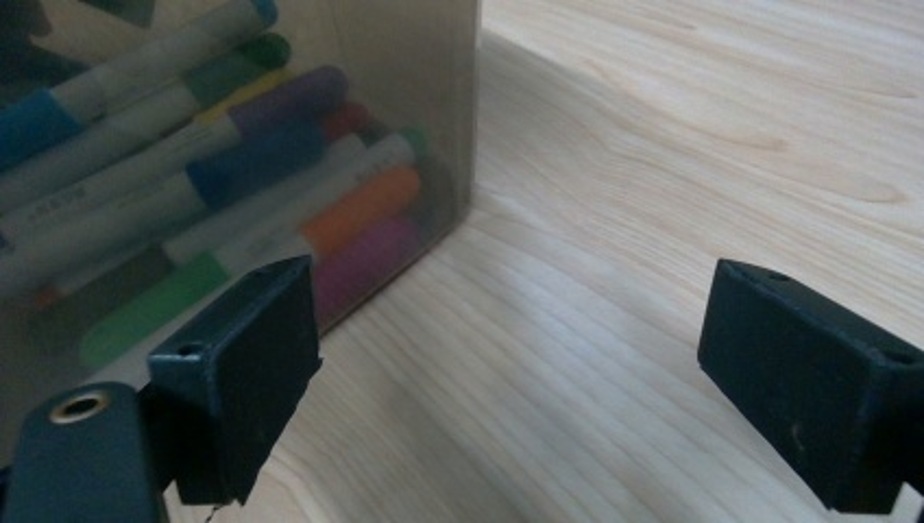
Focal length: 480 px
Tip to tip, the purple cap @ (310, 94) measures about one inch.
